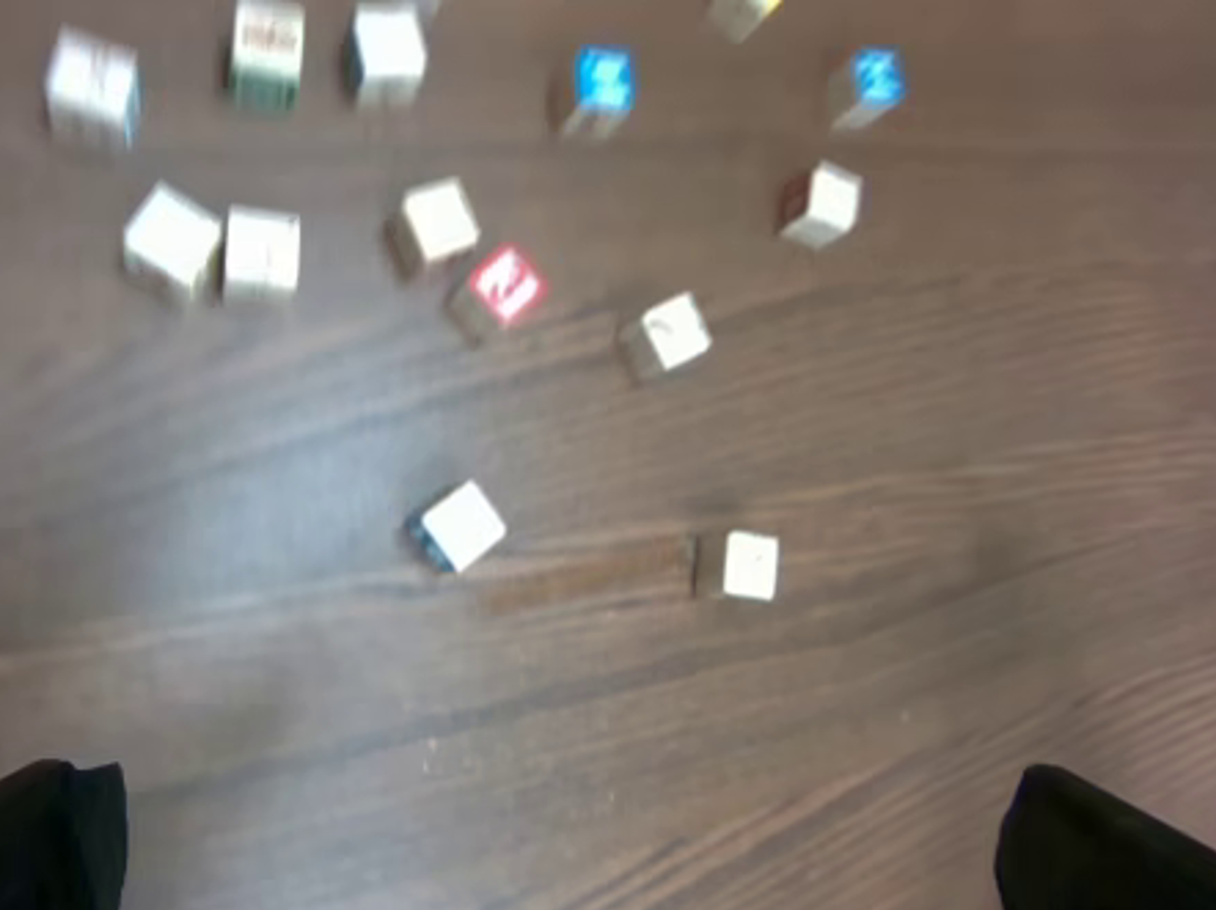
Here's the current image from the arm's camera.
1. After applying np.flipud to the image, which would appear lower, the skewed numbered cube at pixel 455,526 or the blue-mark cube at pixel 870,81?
The blue-mark cube.
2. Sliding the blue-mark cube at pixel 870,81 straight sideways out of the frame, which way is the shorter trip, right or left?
Right.
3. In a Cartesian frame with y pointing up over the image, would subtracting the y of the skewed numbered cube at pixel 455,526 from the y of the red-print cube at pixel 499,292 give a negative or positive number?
Positive.
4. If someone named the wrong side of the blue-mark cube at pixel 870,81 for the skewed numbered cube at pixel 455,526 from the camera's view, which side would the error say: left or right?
Right.
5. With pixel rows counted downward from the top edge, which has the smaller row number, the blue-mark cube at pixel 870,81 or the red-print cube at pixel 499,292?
The blue-mark cube.
